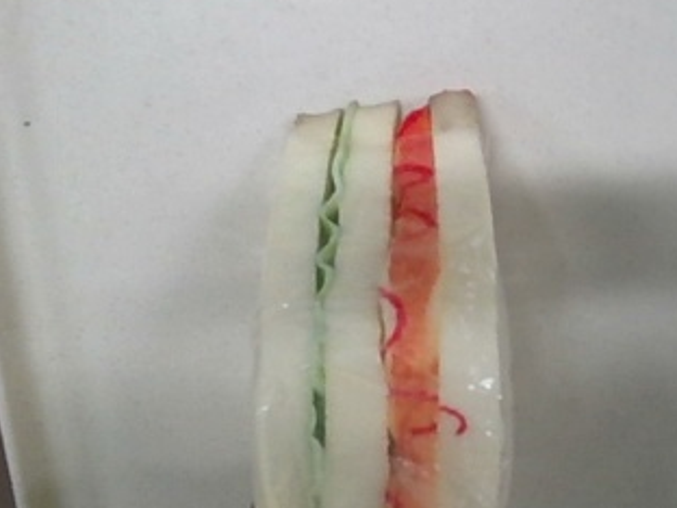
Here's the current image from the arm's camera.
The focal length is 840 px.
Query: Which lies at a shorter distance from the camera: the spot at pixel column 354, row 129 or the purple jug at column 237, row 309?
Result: Can't see any purple jug.
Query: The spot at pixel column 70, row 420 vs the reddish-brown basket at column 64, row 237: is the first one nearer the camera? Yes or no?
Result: Not in frame.
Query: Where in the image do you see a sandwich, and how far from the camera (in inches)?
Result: column 385, row 448, 6.0 inches
